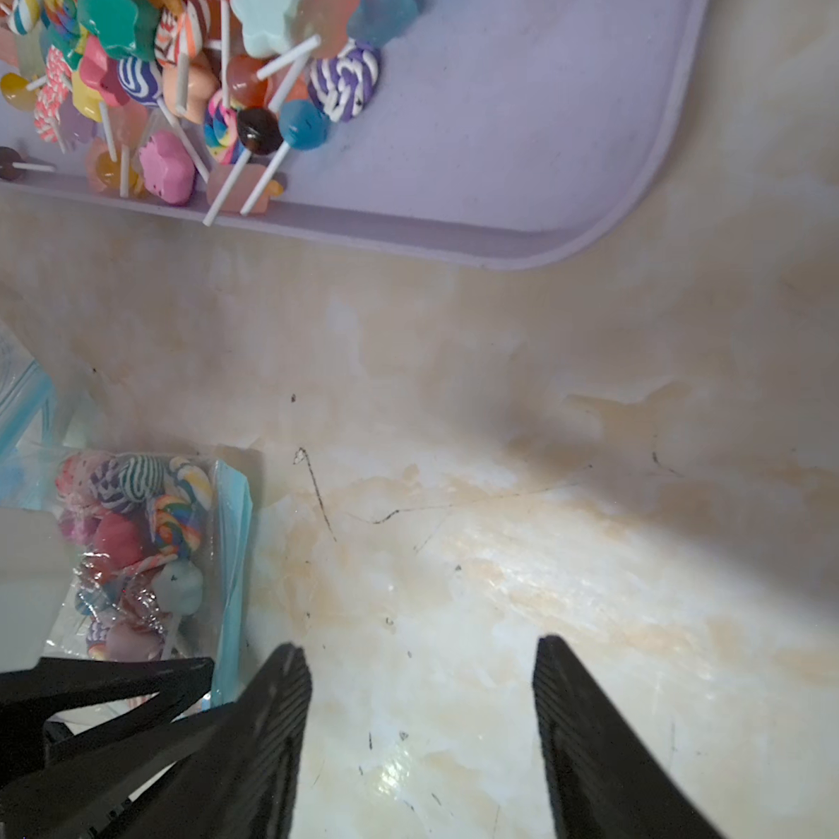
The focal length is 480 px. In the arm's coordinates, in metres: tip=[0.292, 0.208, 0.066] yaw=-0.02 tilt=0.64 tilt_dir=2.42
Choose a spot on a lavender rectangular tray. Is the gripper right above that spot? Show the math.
Lavender rectangular tray: at (500, 155)
Where the gripper would land: (518, 568)
Gap right in the image ≈ -0.004 m
Gap up in the image ≈ 0.112 m
Image right, in the arm's axes = (cos(yaw), sin(yaw)) = (cos(-0.02), sin(-0.02)) = (1.000, -0.020)
Image up, in the arm's axes = (-sin(yaw), cos(yaw)) = (0.020, 1.000)
Move = gap right × image right + gap up × image up = -0.004 × (1.000, -0.020) + 0.112 × (0.020, 1.000) = (-0.002, 0.112) m
Goal = tip + move = (0.292, 0.208) + (-0.002, 0.112) = (0.290, 0.320) m
Distance to move = √((-0.002)² + 0.112²) = 0.112 m
Lined up (within 0.02 m)? 0.112 ≥ 0.02, so no
